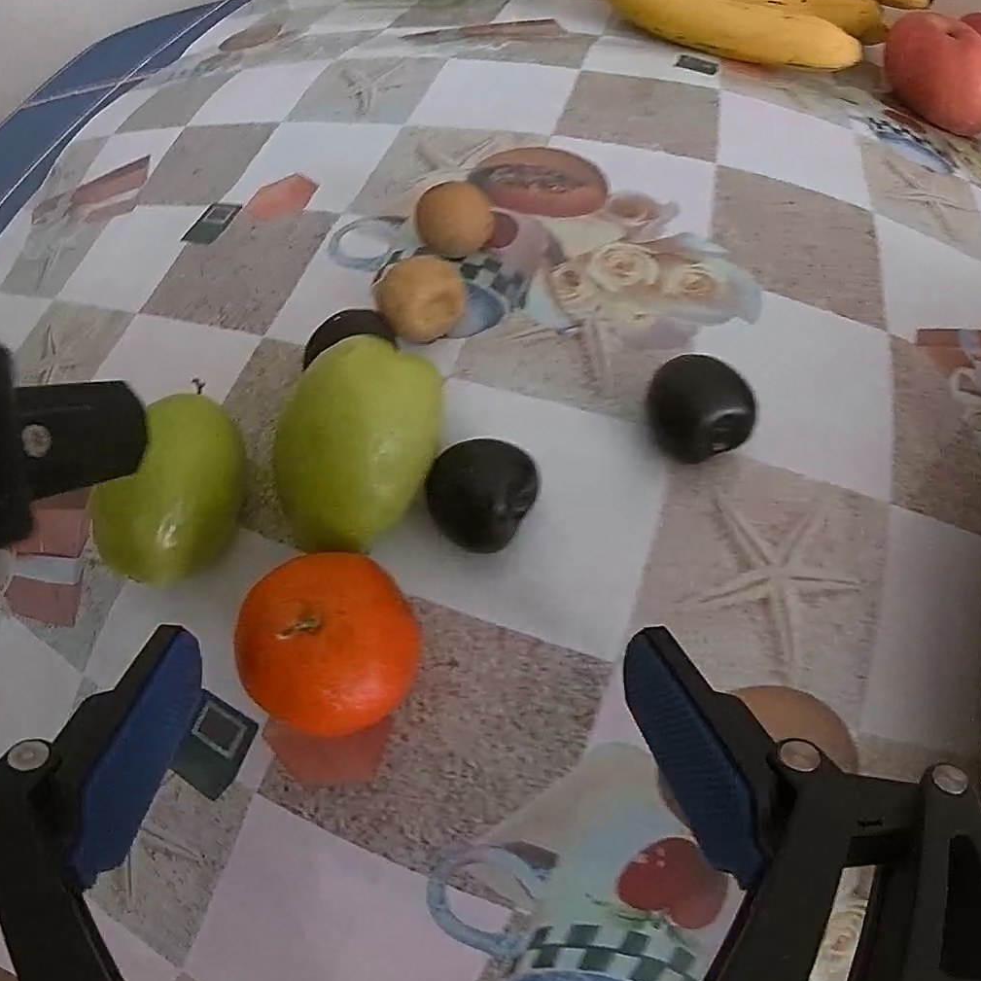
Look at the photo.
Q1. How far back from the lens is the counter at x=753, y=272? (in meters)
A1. 0.161

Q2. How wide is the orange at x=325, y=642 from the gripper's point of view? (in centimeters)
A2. 3.8

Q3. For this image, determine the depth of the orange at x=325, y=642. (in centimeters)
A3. 11.0

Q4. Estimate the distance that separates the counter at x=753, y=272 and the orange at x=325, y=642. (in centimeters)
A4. 16.7

